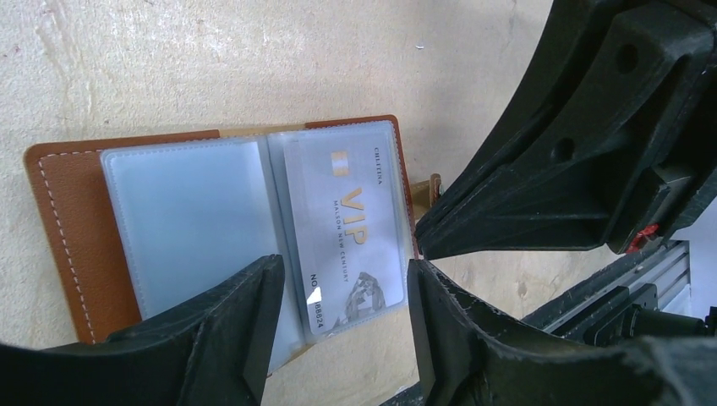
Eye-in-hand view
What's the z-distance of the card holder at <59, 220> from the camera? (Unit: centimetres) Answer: 11.8 centimetres
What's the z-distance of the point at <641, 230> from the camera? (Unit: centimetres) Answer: 14.5 centimetres
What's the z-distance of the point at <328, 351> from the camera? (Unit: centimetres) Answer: 18.4 centimetres
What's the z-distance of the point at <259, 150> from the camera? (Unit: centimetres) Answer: 15.0 centimetres
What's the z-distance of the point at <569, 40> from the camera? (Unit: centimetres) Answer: 12.0 centimetres
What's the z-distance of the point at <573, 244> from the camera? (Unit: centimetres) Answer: 16.4 centimetres
